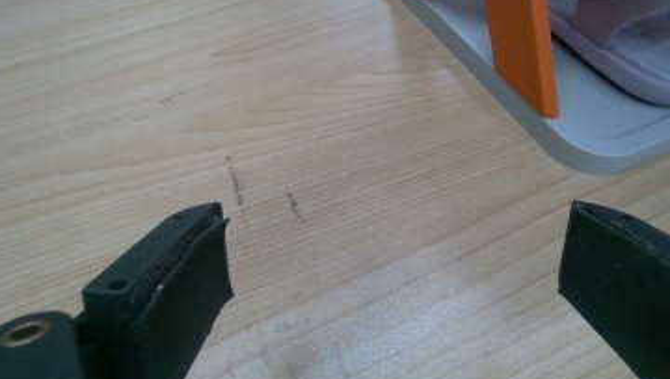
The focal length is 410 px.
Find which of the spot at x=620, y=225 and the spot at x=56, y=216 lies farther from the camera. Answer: the spot at x=56, y=216
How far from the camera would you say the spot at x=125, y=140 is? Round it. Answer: 20 centimeters
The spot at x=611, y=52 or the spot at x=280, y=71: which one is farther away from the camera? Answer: the spot at x=280, y=71
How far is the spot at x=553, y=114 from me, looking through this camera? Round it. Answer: 17 centimeters
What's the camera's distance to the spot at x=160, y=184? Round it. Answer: 18 centimeters
